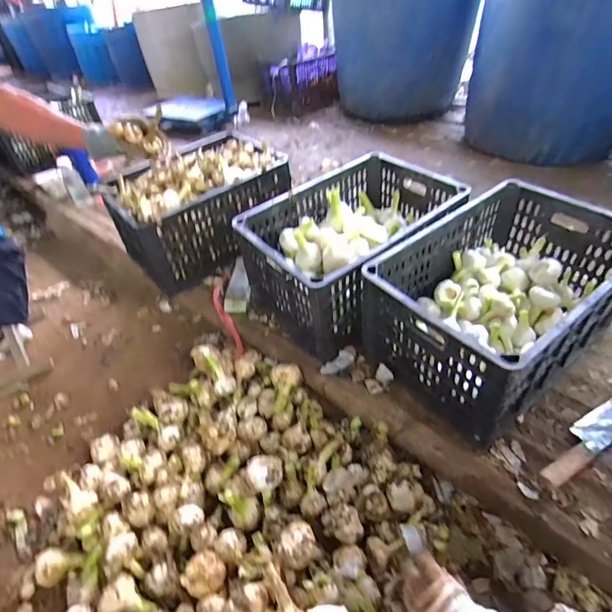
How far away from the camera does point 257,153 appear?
1169mm

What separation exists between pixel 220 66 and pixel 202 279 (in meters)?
1.527

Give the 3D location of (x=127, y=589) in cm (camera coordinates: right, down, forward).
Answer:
(-28.5, 45.3, 63.1)

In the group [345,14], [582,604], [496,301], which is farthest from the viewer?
[345,14]

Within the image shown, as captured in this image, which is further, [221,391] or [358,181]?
[358,181]

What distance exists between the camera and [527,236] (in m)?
0.947

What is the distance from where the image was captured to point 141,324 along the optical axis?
121.5cm

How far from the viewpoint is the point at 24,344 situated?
3.851 ft

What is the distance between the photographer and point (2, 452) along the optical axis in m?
0.912

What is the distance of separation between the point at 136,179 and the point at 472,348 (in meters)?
0.992

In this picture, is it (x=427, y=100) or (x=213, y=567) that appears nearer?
(x=213, y=567)

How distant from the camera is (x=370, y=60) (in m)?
1.933

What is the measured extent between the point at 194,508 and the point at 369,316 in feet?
1.543

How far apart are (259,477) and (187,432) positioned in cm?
23.5

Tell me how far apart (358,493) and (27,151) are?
7.631 feet

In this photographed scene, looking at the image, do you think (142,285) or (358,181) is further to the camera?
(142,285)

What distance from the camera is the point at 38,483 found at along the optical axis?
87.3 centimetres

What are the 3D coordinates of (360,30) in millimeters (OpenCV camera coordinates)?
(263, -1342, 1923)

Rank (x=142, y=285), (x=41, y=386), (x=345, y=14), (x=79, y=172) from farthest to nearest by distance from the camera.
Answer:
(x=345, y=14) > (x=79, y=172) > (x=142, y=285) > (x=41, y=386)

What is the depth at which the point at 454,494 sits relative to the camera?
72.5cm

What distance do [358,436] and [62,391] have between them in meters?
0.768

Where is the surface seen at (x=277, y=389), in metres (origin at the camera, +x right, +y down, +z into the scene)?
(-0.062, 0.183, 0.860)

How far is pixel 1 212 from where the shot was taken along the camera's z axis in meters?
2.097
